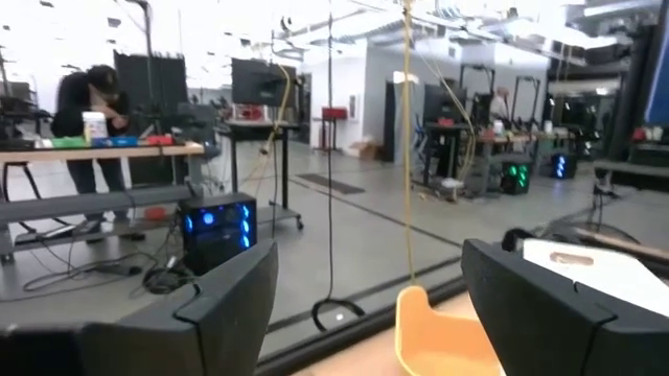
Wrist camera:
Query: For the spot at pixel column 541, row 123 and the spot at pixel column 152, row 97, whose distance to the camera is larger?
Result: I think the spot at pixel column 541, row 123.
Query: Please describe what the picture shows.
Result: The picture shows a gripper's dark fingers in front of an orange-yellow plastic object, with workbenches, computers with glowing lights, hanging cables and a person leaning over a bench in the background.
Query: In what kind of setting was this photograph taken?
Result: It was taken in a large, brightly lit indoor workspace resembling a laboratory or workshop.
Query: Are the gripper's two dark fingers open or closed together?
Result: The two dark fingers are open, with a wide gap between them.
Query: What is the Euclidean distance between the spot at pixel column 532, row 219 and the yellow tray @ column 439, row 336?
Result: That's roughly 3.13 m.
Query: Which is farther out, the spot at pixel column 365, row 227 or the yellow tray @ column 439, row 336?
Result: Probably the spot at pixel column 365, row 227.
